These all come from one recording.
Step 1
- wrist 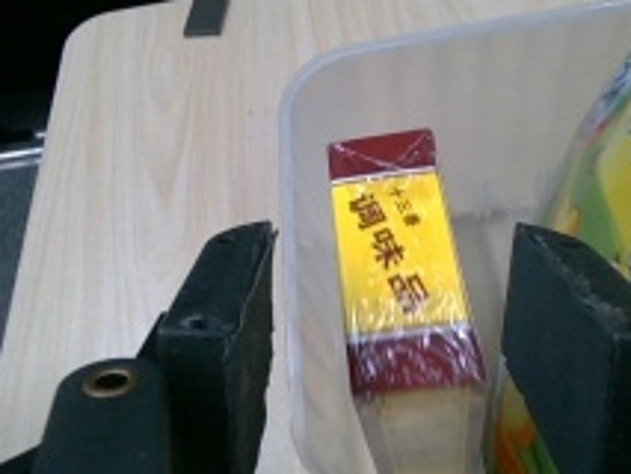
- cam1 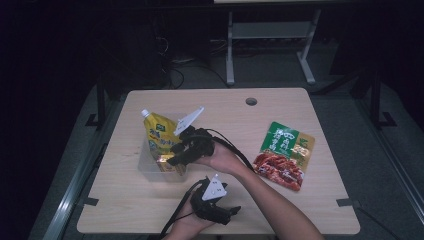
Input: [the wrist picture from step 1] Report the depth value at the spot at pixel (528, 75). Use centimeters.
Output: 21.5 cm
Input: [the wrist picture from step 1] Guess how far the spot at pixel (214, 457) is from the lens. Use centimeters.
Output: 7.4 cm
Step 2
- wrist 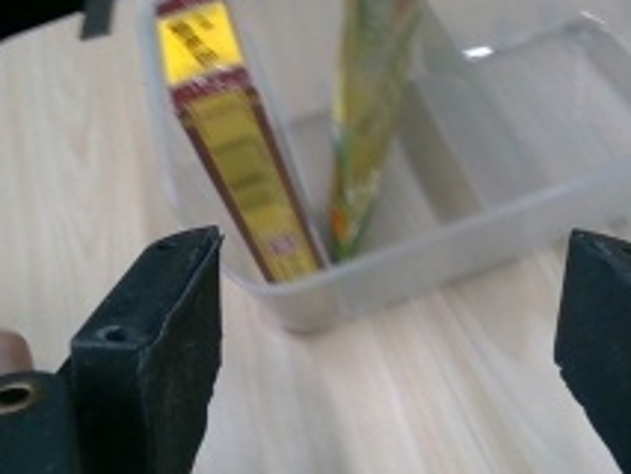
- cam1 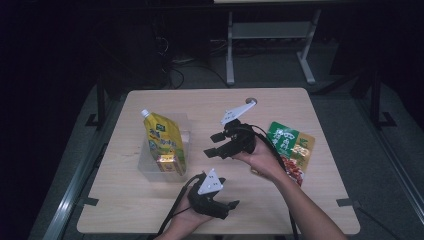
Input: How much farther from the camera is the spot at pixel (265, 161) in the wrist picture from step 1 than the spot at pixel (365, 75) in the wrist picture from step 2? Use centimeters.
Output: 11.9 cm
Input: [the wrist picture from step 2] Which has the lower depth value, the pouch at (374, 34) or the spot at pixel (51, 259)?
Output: the pouch at (374, 34)
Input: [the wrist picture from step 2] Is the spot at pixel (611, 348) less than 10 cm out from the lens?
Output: yes
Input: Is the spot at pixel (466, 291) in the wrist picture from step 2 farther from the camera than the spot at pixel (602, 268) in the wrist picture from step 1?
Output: yes
